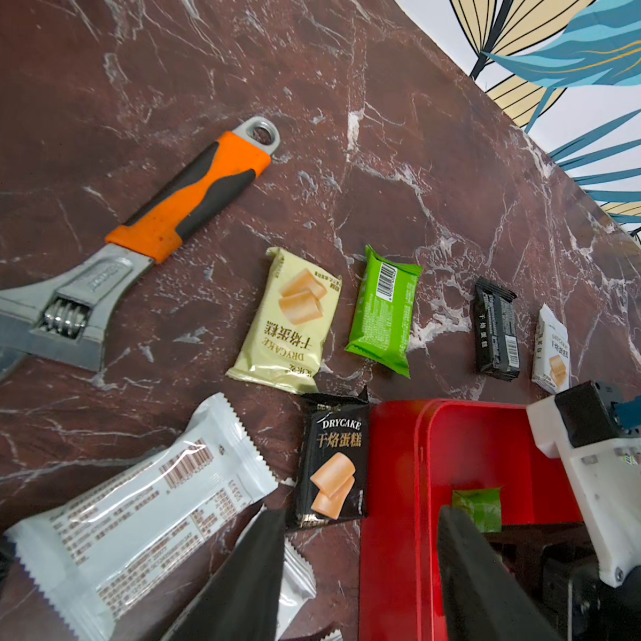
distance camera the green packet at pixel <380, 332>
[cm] 24.7 centimetres or so.
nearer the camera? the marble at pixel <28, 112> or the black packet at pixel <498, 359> The marble is nearer the lens.
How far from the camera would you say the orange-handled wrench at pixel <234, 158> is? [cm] It's about 21.0 centimetres away.
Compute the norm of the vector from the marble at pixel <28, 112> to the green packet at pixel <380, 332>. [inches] About 8.4 inches, straight-line.
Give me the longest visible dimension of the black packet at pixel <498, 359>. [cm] Around 8.2 centimetres long.
